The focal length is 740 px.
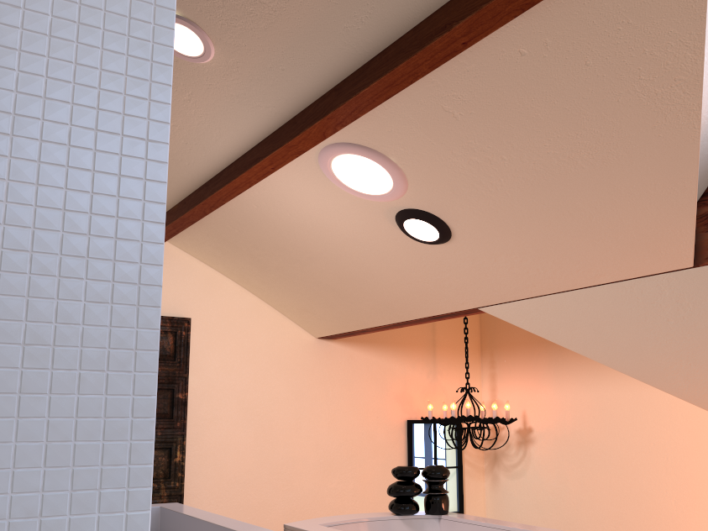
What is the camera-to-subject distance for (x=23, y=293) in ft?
1.82

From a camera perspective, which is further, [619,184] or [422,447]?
[422,447]

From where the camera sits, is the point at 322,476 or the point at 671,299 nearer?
the point at 671,299

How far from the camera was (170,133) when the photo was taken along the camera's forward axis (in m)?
3.12

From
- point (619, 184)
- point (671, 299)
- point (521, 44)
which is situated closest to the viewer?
point (521, 44)

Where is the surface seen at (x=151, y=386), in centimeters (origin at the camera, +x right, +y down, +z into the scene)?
(-16, 10, 59)

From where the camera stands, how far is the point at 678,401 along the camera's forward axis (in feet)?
13.0

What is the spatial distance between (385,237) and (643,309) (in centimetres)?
108

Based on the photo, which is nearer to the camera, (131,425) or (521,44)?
(131,425)

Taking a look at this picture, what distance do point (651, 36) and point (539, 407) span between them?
131 inches

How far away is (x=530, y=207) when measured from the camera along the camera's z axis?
2.61 meters

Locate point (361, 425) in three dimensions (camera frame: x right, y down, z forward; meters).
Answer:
(0.05, 1.02, 4.70)

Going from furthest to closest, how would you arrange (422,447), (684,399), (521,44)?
1. (422,447)
2. (684,399)
3. (521,44)

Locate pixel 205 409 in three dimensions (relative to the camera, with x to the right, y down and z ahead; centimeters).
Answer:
(-84, 82, 417)

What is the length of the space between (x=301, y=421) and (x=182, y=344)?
89 centimetres

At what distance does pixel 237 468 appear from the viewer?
421 cm

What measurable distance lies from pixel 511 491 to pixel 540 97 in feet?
11.3

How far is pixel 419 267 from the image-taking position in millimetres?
3307

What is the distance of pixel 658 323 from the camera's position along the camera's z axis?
2.71m

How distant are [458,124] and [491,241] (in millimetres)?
643

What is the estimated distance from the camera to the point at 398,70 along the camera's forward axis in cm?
217

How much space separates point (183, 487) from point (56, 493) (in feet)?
12.0

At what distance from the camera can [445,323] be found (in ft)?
17.1
